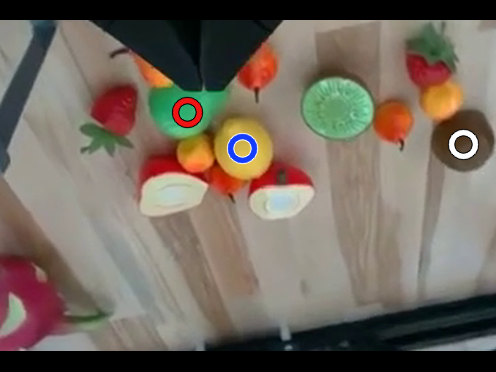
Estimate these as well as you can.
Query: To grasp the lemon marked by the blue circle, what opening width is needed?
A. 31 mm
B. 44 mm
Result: B
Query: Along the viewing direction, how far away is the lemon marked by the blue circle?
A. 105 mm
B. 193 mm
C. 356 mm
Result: C
